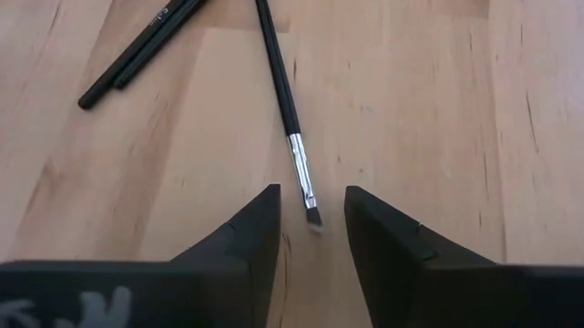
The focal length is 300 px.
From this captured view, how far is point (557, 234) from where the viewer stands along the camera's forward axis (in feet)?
0.356

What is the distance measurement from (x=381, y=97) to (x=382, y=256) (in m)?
0.077

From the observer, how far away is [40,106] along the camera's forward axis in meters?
0.133

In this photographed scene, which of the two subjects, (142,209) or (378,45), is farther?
(378,45)

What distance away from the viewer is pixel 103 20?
0.482 feet

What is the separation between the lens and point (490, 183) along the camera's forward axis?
0.115 m

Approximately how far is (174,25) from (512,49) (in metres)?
0.156

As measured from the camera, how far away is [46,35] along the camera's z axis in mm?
145

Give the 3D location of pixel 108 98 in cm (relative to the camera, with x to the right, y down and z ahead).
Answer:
(-8.2, -3.0, 13.3)

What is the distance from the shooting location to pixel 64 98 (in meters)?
0.134

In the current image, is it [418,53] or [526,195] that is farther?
[418,53]

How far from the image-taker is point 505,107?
125 mm

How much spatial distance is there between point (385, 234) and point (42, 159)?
0.140 meters

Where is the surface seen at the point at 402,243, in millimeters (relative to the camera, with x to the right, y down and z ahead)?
(25, 17, 66)

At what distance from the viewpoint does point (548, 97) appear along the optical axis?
0.126 metres

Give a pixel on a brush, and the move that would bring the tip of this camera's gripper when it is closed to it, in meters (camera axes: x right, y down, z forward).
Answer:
(287, 115), offset (-0.011, -0.039, 0.014)

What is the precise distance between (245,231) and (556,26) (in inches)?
6.72
